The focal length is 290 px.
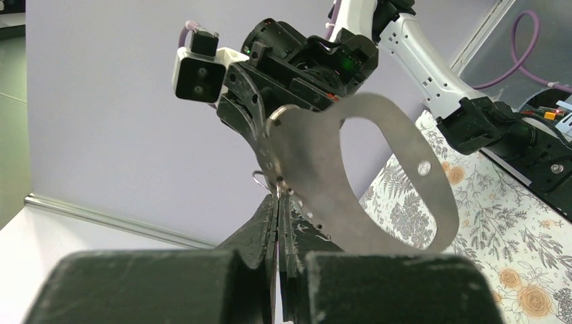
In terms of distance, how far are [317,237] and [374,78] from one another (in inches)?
28.83

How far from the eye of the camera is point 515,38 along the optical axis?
57.7cm

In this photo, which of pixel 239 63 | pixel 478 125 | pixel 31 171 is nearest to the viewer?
pixel 239 63

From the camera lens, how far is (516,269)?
436 mm

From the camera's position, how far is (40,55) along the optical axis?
674 mm

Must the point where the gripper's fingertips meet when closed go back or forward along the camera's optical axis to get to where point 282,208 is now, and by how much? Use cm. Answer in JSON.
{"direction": "back", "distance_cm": 3.0}

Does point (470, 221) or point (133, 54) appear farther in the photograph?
point (133, 54)

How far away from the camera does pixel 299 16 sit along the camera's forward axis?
2.168ft

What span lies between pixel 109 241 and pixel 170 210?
203 millimetres

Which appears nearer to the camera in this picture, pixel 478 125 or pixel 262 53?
pixel 262 53

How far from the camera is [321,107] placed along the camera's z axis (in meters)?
0.217

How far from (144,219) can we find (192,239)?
0.170 metres

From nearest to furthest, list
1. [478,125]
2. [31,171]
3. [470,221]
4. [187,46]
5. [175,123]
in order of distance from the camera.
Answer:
[187,46] → [478,125] → [470,221] → [175,123] → [31,171]

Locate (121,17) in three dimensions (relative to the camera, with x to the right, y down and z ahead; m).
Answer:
(-0.370, -0.330, 0.641)

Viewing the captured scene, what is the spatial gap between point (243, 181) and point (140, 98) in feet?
1.187

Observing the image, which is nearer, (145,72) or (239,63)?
(239,63)

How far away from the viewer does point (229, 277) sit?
35 millimetres

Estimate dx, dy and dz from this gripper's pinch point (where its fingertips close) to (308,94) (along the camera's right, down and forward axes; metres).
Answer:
(0.018, -0.072, 0.071)

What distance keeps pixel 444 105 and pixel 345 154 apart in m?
0.411

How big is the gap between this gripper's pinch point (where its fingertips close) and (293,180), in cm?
1.2

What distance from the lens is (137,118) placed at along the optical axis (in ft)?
2.510

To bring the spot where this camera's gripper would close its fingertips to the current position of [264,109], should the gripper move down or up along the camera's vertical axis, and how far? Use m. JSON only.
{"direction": "up", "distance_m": 0.060}

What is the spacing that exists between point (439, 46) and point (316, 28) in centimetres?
31.0

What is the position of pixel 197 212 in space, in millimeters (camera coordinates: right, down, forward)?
(-289, 153, 938)

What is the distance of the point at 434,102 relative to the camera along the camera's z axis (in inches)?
18.50

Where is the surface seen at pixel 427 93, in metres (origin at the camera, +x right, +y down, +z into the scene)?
(0.232, -0.118, 0.475)

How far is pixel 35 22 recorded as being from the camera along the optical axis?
2.099ft
